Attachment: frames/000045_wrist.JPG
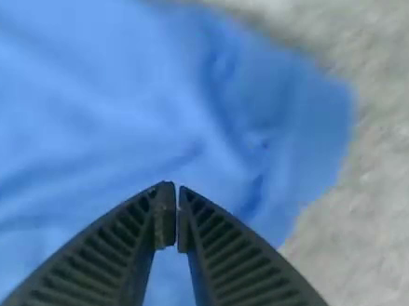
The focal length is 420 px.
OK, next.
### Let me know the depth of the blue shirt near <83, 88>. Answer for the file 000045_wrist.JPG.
I'd say 16.3 centimetres.

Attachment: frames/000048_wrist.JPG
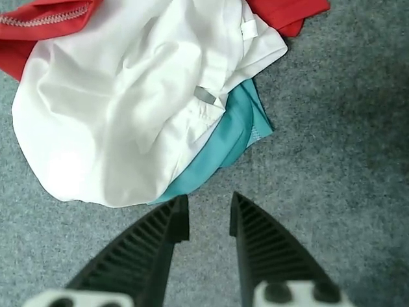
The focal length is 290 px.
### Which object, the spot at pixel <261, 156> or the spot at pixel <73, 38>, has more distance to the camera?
the spot at pixel <261, 156>

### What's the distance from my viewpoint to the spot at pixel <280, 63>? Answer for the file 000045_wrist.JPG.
Somewhere near 16.5 centimetres.

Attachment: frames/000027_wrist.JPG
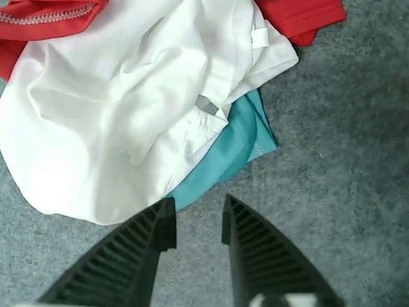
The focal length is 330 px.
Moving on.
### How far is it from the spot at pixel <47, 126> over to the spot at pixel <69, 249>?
The distance is about 16.8 centimetres.

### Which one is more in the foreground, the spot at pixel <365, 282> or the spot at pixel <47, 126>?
The spot at pixel <47, 126>, by the look of it.

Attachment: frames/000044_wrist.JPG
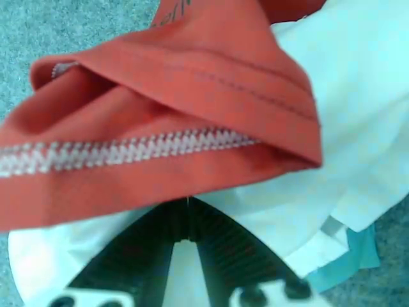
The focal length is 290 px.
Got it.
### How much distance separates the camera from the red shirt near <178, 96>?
Depth: 7.4 centimetres.

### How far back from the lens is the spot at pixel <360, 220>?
That's 15.4 centimetres.

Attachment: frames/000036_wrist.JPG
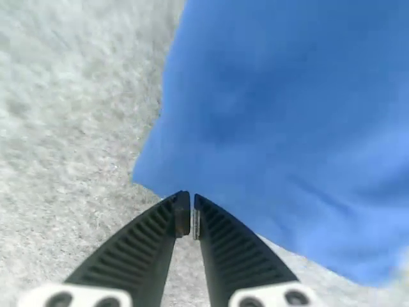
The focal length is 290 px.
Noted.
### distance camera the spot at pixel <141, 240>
It's roughly 9.8 centimetres from the lens.

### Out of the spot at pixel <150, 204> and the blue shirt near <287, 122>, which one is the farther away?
The spot at pixel <150, 204> lies farther out.

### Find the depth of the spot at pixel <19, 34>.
It's about 13.4 centimetres away.

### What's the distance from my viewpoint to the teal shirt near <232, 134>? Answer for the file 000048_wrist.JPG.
Estimated at 25.3 centimetres.

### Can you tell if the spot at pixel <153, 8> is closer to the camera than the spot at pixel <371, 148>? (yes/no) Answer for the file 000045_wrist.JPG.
Yes.

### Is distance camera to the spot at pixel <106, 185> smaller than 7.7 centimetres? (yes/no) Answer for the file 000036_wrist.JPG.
No.

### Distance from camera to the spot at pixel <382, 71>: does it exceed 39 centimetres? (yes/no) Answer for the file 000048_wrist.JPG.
No.

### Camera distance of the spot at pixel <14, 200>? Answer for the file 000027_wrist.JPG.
I'd say 33.8 centimetres.

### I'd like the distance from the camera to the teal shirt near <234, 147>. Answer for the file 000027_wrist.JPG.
26.1 centimetres from the camera.

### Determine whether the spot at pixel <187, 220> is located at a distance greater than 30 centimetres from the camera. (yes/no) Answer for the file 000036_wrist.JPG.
No.

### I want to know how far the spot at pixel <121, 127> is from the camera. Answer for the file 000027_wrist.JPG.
Somewhere near 22.5 centimetres.

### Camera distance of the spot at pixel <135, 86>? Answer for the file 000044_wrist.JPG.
I'd say 7.6 centimetres.

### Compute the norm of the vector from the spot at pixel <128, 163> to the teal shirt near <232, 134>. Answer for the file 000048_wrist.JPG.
Roughly 9.0 centimetres.

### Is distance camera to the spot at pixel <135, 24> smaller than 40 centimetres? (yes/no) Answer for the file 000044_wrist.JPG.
Yes.

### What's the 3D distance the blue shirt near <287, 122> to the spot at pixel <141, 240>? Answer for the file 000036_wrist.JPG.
Approximately 9.2 centimetres.

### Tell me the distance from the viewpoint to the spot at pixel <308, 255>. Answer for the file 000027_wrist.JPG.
The camera is 27.2 centimetres from the spot at pixel <308, 255>.

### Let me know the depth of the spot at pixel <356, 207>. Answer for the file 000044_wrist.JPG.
The camera is 15.1 centimetres from the spot at pixel <356, 207>.

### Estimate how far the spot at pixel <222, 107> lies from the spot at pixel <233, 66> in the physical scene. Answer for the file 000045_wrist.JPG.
That's roughly 1.7 centimetres.

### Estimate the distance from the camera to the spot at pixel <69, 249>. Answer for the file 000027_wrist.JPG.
Estimated at 32.1 centimetres.

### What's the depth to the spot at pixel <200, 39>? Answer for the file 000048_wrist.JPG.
Estimated at 23.0 centimetres.

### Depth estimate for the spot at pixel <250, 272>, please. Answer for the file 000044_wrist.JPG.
Depth: 8.5 centimetres.

